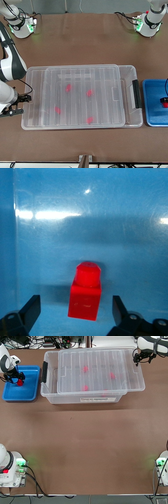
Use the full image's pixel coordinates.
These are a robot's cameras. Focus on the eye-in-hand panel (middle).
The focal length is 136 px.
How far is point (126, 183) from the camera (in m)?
0.139
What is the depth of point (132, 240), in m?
0.152
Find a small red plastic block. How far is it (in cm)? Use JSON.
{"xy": [85, 292], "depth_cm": 13.7}
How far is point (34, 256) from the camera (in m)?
0.161
